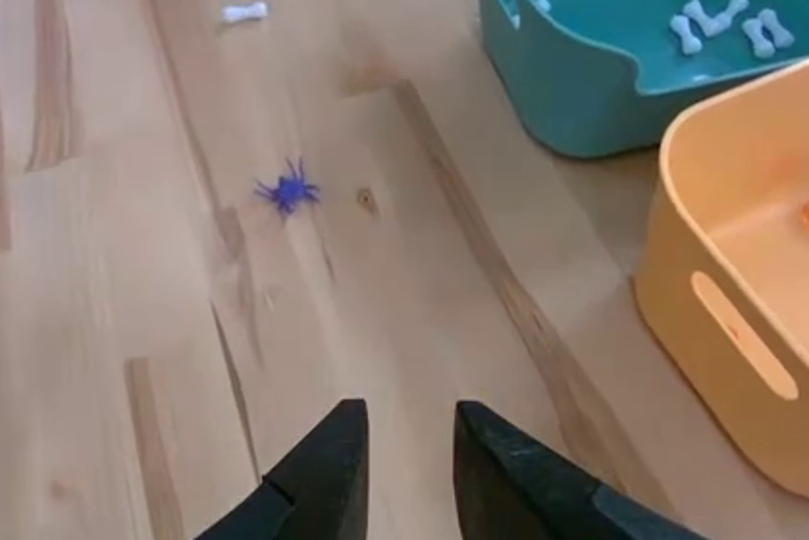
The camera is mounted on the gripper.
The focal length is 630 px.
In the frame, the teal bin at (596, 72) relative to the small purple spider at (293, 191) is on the right.
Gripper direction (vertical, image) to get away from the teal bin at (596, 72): down.
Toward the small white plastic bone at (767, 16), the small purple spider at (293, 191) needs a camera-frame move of 25 cm right, 10 cm up and 2 cm forward.
